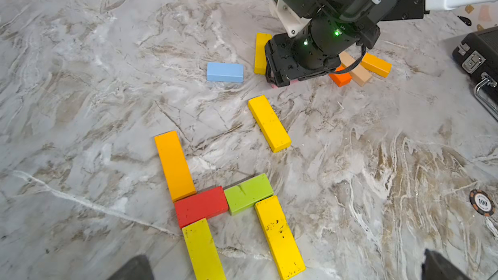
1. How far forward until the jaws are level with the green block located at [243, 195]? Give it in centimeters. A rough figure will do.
Around 21 centimeters.
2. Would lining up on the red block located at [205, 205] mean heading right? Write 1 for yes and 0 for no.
0
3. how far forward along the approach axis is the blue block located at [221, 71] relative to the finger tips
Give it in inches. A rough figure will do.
Around 15 inches.
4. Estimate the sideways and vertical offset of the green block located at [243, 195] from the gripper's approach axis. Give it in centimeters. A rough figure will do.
Left 5 centimeters, down 16 centimeters.
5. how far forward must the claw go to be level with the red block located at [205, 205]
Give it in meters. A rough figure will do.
Around 0.19 meters.
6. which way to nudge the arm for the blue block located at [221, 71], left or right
Left.
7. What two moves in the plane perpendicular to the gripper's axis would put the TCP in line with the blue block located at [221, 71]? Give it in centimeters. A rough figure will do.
Left 11 centimeters, down 6 centimeters.
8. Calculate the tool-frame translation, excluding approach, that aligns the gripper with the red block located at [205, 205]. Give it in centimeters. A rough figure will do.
Left 10 centimeters, down 16 centimeters.
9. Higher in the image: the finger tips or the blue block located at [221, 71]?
The blue block located at [221, 71].
